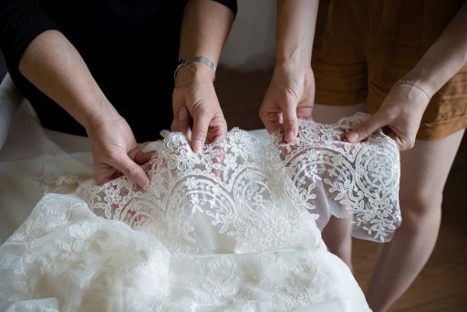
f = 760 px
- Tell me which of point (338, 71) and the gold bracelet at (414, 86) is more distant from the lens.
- Point (338, 71)
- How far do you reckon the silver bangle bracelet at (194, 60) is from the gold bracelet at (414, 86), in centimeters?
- 35.4cm
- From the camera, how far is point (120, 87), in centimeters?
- 132.8cm
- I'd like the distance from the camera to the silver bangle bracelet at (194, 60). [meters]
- 1.240m
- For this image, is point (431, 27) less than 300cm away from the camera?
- Yes
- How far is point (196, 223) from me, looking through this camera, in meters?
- 1.109m
